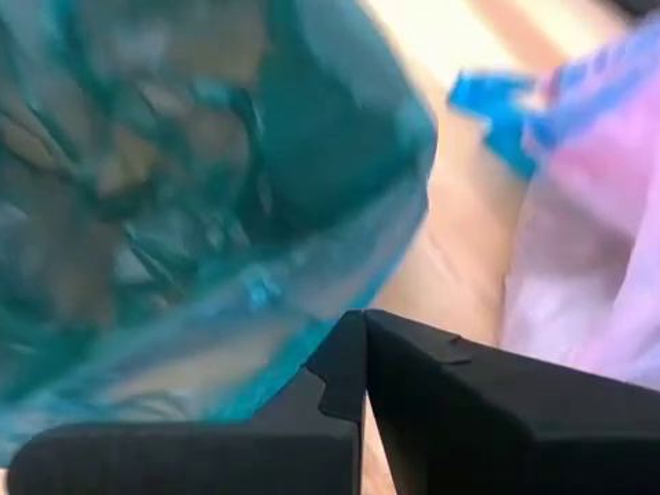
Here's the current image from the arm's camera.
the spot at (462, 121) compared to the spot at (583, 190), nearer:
The spot at (583, 190)
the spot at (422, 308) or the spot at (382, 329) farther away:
The spot at (422, 308)
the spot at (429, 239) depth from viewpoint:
35.7 centimeters
